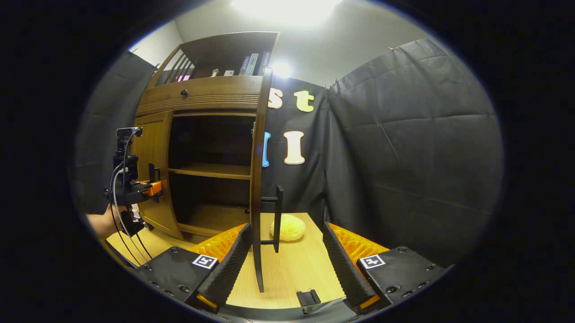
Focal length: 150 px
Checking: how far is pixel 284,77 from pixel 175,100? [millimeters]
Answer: The Euclidean distance from pixel 284,77 to pixel 175,100 measures 1240 millimeters.
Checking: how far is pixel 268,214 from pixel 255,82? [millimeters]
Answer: The Euclidean distance from pixel 268,214 to pixel 255,82 measures 891 millimeters.
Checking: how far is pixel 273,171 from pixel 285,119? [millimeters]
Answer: The Euclidean distance from pixel 273,171 to pixel 285,119 measures 545 millimeters.
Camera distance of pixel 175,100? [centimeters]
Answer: Seen from the camera, pixel 175,100 lies at a depth of 34.3 centimeters.
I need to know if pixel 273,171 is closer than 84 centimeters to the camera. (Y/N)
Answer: N
